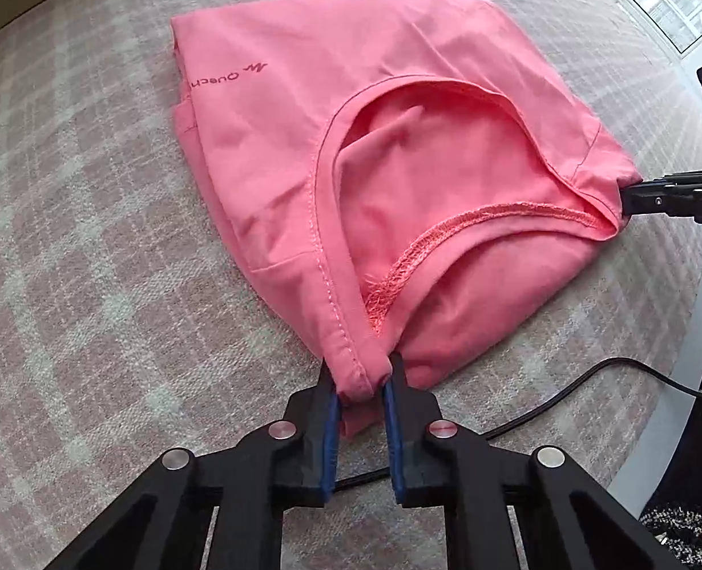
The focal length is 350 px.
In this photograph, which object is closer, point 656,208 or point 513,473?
point 513,473

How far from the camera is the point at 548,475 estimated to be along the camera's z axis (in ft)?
0.187

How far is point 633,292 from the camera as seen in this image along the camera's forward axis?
0.183 meters

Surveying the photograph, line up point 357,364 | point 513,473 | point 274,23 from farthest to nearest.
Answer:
point 274,23 → point 357,364 → point 513,473

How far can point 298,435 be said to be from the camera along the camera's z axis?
0.076 metres

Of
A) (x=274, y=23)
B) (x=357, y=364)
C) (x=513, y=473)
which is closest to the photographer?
(x=513, y=473)

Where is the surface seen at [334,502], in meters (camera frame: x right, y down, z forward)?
(-0.007, 0.082, 0.114)

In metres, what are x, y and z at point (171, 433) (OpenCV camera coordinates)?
(-0.065, 0.054, 0.107)

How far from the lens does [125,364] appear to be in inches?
4.28

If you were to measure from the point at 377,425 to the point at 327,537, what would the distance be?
0.051 meters

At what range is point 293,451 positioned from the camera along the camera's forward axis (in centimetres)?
7.3

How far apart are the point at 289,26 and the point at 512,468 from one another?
0.206 meters

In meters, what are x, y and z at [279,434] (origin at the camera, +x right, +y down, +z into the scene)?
(-0.017, 0.035, 0.076)

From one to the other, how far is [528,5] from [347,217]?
383 millimetres

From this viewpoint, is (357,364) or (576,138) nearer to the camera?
(357,364)

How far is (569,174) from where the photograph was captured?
0.163m

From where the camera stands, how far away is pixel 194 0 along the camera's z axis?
16.1 centimetres

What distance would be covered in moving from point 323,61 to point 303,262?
103 mm

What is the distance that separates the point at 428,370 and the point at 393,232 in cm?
5.4

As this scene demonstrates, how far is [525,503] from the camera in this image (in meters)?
0.061

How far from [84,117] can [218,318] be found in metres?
0.131

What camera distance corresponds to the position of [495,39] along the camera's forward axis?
182 mm
